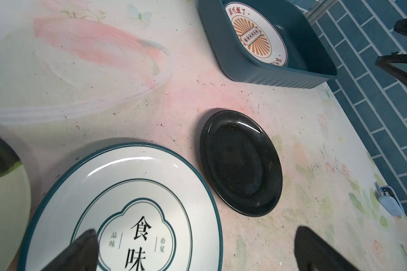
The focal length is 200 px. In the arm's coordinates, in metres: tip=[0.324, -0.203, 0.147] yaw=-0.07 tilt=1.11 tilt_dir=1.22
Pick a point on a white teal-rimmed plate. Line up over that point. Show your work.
White teal-rimmed plate: pixel (133, 203)
Spot straight below the gripper: (124, 249)
Offset right in the picture ≈ 0.002 m
Offset up in the picture ≈ 0.040 m
Picture right, in the arm's axes = (cos(yaw), sin(yaw)) = (cos(-0.07), sin(-0.07)) = (0.998, -0.070)
Picture up, in the arm's axes = (-sin(yaw), cos(yaw)) = (0.070, 0.998)
Move = offset right × picture right + offset up × picture up = 0.002 × (0.998, -0.070) + 0.040 × (0.070, 0.998) = (0.005, 0.040) m
Goal = tip + move = (0.324, -0.203) + (0.005, 0.040) = (0.329, -0.163) m
Length of the move = √(0.005² + 0.040²) = 0.040 m
Lined up already (within 0.02 m)? 0.040 ≥ 0.02, so no
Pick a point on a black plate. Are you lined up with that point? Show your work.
Black plate: pixel (240, 162)
Spot straight below the gripper: (124, 249)
Offset right in the picture ≈ 0.153 m
Offset up in the picture ≈ 0.109 m
Picture right, in the arm's axes = (cos(yaw), sin(yaw)) = (cos(-0.07), sin(-0.07)) = (0.998, -0.070)
Picture up, in the arm's axes = (-sin(yaw), cos(yaw)) = (0.070, 0.998)
Move = offset right × picture right + offset up × picture up = 0.153 × (0.998, -0.070) + 0.109 × (0.070, 0.998) = (0.160, 0.098) m
Goal = tip + move = (0.324, -0.203) + (0.160, 0.098) = (0.484, -0.105) m
Length of the move = √(0.160² + 0.098²) = 0.188 m
Lined up (within 0.02 m)? 0.188 ≥ 0.02, so no
